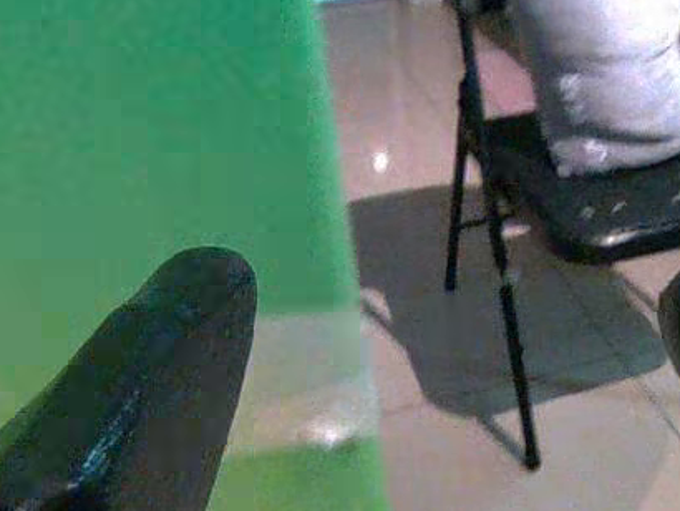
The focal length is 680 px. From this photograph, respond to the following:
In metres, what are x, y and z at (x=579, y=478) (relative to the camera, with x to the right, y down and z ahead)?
(0.327, 0.305, 0.906)

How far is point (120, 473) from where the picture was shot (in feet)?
0.21

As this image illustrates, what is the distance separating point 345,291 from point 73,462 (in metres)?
0.10

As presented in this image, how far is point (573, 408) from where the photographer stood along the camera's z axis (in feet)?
3.27

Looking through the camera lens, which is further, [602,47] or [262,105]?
[602,47]

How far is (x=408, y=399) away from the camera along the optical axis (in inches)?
41.27

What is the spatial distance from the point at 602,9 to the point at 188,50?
0.81 m

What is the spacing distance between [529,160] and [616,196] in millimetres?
134

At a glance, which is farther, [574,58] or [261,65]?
[574,58]

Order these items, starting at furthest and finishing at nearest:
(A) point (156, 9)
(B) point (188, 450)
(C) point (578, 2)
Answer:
(C) point (578, 2) → (A) point (156, 9) → (B) point (188, 450)

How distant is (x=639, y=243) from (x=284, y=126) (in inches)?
28.76

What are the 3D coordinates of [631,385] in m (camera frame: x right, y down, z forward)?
(0.451, 0.203, 1.016)

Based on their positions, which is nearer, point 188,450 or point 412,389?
point 188,450

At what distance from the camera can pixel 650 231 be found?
76.9cm

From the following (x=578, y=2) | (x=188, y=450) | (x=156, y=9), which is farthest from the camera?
(x=578, y=2)

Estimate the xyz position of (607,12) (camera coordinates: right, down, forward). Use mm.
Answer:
(334, -304, 806)

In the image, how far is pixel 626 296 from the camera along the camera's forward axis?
1.17 metres

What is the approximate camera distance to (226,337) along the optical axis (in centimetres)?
9.0

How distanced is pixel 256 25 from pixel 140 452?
0.08m

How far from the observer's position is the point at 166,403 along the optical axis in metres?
0.07

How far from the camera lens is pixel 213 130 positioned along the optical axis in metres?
0.14

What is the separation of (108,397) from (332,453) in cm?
13.7

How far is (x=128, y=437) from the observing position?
0.07 meters
